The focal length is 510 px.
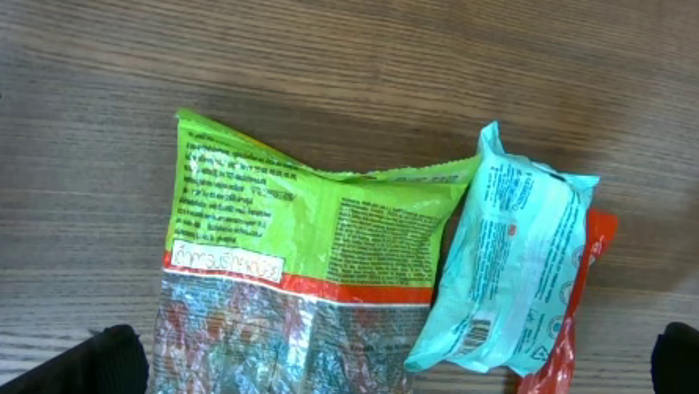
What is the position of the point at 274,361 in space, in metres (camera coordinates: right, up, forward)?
(-0.034, -0.075, 0.242)

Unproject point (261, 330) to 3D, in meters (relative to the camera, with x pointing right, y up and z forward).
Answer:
(-0.039, -0.061, 0.241)

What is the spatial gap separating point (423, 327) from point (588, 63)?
17.8 cm

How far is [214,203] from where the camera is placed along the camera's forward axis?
231mm

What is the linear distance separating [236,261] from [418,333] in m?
0.093

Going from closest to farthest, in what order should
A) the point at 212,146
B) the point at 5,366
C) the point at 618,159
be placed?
the point at 212,146
the point at 5,366
the point at 618,159

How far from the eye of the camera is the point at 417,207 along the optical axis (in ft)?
0.797

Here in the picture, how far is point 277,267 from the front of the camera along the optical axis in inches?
9.30

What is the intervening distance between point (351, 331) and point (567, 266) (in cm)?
11.3

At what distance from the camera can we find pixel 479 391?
288mm

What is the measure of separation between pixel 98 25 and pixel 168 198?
8.4cm

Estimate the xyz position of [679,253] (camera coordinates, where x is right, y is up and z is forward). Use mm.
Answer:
(208, -36, 303)

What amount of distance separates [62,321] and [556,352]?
9.80 inches

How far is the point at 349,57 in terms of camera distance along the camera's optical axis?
259mm

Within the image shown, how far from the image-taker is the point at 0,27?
23.4 centimetres

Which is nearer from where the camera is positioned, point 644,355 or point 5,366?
point 5,366

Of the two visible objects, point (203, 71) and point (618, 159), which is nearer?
point (203, 71)

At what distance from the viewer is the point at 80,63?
0.240 metres

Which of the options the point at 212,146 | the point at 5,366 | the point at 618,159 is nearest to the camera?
the point at 212,146

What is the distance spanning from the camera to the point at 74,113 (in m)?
0.242

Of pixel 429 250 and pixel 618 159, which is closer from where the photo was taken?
pixel 429 250

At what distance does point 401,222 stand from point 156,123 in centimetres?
12.4

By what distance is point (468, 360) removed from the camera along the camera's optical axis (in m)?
0.254
